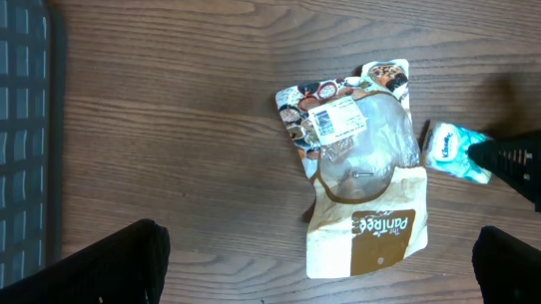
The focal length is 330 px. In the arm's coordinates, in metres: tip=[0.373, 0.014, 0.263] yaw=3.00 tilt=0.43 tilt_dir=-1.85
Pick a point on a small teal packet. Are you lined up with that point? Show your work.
Small teal packet: at (451, 139)
Spot straight below the gripper: (303, 150)
Offset right in the image ≈ 0.153 m
Offset up in the image ≈ 0.014 m
Image right, in the arm's axes = (cos(yaw), sin(yaw)) = (cos(3.00), sin(3.00)) = (-0.990, 0.141)
Image up, in the arm's axes = (-sin(yaw), cos(yaw)) = (-0.141, -0.990)
Move = offset right × image right + offset up × image up = 0.153 × (-0.990, 0.141) + 0.014 × (-0.141, -0.990) = (-0.153, 0.008) m
New position = tip + move = (0.373, 0.014) + (-0.153, 0.008) = (0.220, 0.022) m
Length of the move = √((-0.153)² + 0.008²) = 0.153 m
Lined up (within 0.02 m)? 0.153 ≥ 0.02, so no
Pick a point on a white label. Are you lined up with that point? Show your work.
White label: at (338, 120)
Spot straight below the gripper: (303, 150)
Offset right in the image ≈ 0.035 m
Offset up in the image ≈ 0.031 m
Image right, in the arm's axes = (cos(yaw), sin(yaw)) = (cos(3.00), sin(3.00)) = (-0.990, 0.141)
Image up, in the arm's axes = (-sin(yaw), cos(yaw)) = (-0.141, -0.990)
Move = offset right × image right + offset up × image up = 0.035 × (-0.990, 0.141) + 0.031 × (-0.141, -0.990) = (-0.039, -0.026) m
New position = tip + move = (0.373, 0.014) + (-0.039, -0.026) = (0.334, -0.012) m
Length of the move = √((-0.039)² + (-0.026)²) = 0.047 m
Lined up (within 0.02 m)? 0.047 ≥ 0.02, so no
